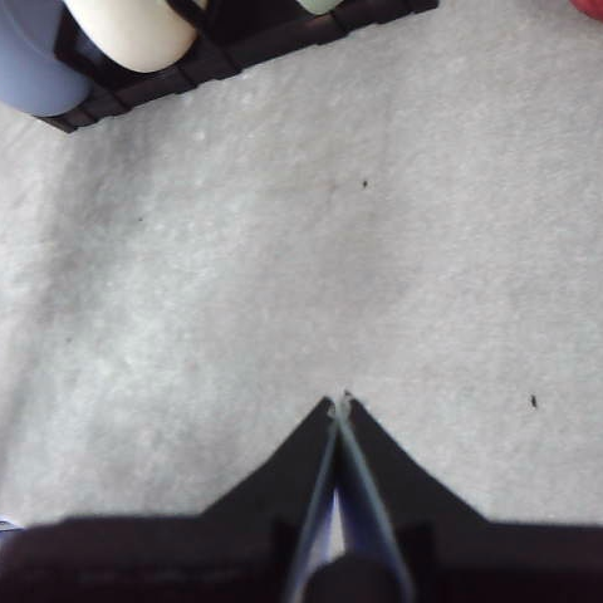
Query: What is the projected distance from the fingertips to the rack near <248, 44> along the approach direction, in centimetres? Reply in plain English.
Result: Measured along the approach axis, the fingertips are short of the rack near <248, 44> by 35.3 centimetres.
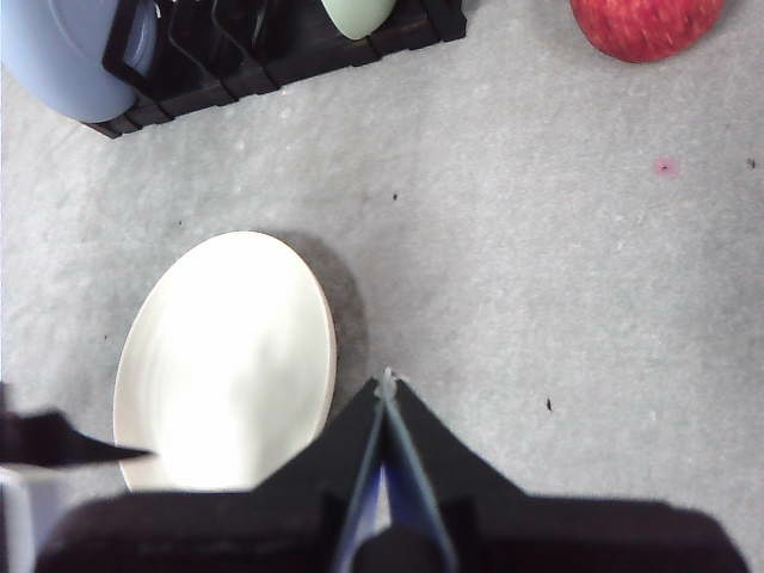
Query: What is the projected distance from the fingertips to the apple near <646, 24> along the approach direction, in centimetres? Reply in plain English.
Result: Measured along the approach axis, the fingertips are short of the apple near <646, 24> by 17.7 centimetres.
